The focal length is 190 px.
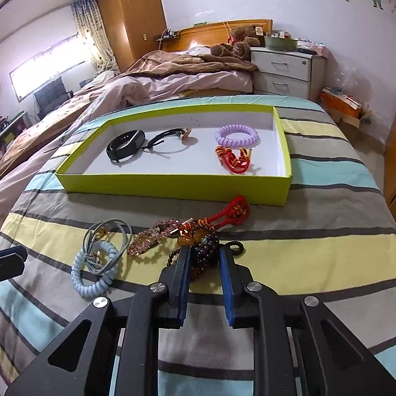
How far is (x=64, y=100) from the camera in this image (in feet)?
5.629

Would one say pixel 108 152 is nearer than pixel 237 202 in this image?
No

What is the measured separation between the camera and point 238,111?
0.240 meters

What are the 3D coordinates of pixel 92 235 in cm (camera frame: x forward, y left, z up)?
(15.9, 10.2, -3.5)

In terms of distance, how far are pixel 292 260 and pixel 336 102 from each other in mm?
1316

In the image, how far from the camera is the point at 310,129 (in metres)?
0.228

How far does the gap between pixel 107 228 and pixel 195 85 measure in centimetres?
90.3

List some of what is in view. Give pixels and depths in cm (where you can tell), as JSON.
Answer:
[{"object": "striped bedspread", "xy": [312, 253], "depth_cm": 11.8}, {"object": "adjoining amber strand", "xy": [188, 236]}, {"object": "blue coil band", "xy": [95, 274]}, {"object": "dark bead bracelet", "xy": [205, 254]}, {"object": "green tray", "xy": [174, 186], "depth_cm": 16.1}]

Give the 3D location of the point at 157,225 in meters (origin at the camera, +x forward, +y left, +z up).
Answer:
(0.157, 0.034, -0.023)

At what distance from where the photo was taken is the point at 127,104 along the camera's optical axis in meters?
0.724

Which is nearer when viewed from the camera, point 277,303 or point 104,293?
point 277,303

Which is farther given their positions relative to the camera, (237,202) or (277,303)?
(237,202)

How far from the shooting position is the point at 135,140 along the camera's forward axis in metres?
0.238

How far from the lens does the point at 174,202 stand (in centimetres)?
17.5

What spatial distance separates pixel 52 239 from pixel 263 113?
317 millimetres

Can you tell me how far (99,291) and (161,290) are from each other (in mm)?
86

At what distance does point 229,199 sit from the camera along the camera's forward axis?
15.9cm

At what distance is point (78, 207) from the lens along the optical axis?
196mm
